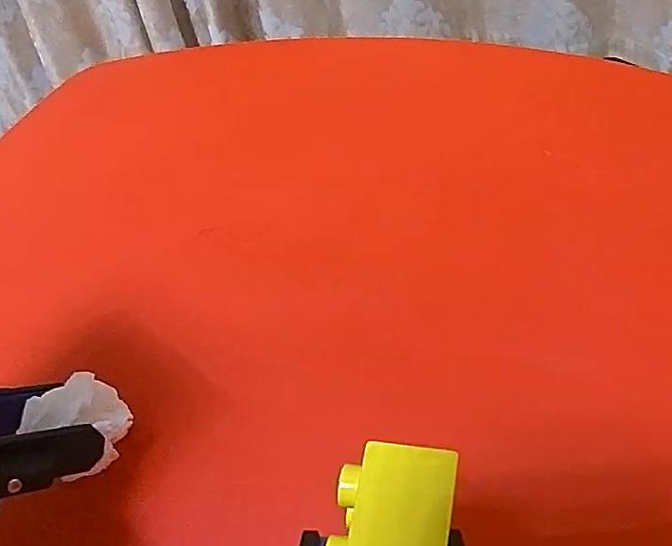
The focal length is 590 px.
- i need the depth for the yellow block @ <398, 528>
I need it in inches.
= 4.1
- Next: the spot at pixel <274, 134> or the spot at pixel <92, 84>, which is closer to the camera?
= spot at pixel <274, 134>
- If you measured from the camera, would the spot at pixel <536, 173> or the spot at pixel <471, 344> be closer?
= spot at pixel <471, 344>
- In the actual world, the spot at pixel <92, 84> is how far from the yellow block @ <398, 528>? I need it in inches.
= 20.4
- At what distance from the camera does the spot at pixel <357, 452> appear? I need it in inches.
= 7.8
